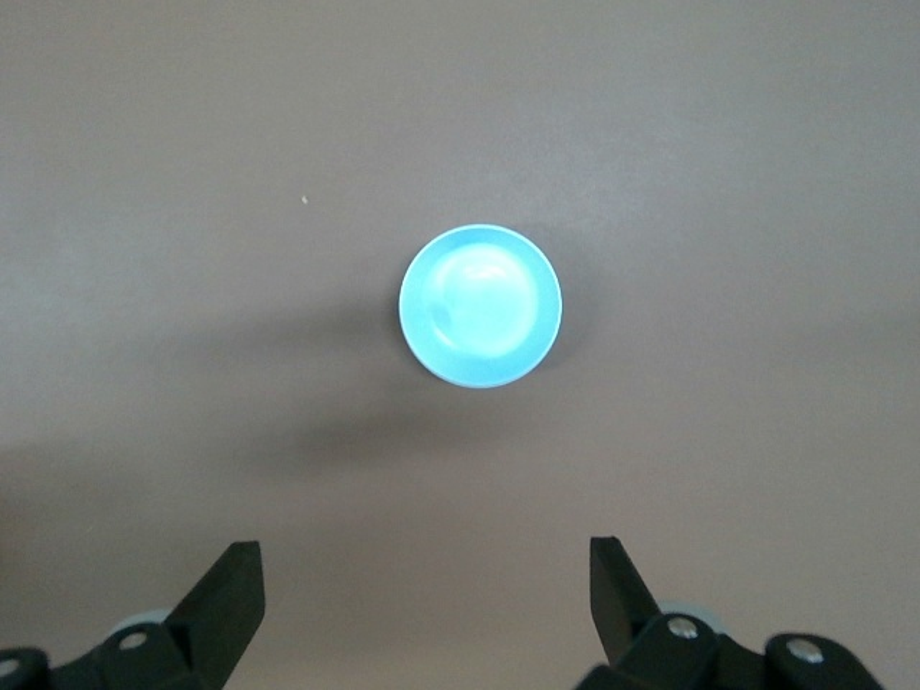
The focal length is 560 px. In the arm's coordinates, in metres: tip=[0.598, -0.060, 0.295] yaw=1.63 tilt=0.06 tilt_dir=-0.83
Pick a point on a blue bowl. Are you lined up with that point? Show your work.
Blue bowl: at (480, 305)
Going straight down, the gripper lands at: (464, 365)
Error right in the image ≈ 0.013 m
Error up in the image ≈ 0.047 m
Image right, in the arm's axes = (cos(yaw), sin(yaw)) = (cos(1.63), sin(1.63)) = (-0.059, 0.998)
Image up, in the arm's axes = (-sin(yaw), cos(yaw)) = (-0.998, -0.059)
Move = error right × image right + error up × image up = 0.013 × (-0.059, 0.998) + 0.047 × (-0.998, -0.059) = (-0.048, 0.010) m
Target = tip + move = (0.598, -0.060) + (-0.048, 0.010) = (0.550, -0.050) m
Length of the move = √((-0.048)² + 0.010²) = 0.049 m
Lined up (within 0.02 m)? 0.049 ≥ 0.02, so no
